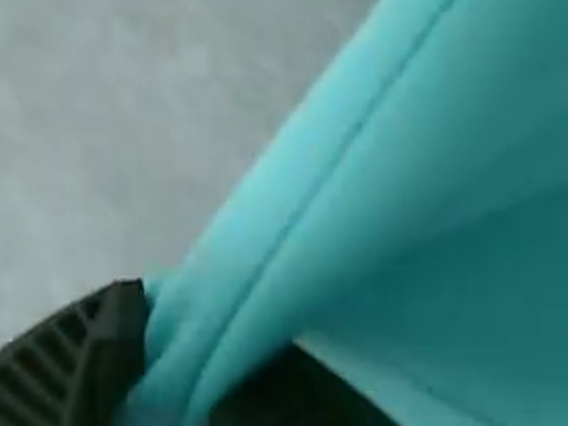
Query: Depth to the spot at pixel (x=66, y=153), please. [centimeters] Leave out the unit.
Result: 32.5
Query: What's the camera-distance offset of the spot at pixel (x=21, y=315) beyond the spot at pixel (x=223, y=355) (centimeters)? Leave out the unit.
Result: 21.5
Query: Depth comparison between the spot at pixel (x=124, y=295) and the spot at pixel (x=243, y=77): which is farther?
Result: spot at pixel (x=243, y=77)
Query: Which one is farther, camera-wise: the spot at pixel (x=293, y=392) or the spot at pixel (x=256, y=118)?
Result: spot at pixel (x=256, y=118)
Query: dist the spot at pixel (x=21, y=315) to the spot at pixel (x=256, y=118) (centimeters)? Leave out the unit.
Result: 12.0
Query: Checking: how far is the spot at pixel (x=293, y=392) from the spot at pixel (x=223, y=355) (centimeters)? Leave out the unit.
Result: 1.1
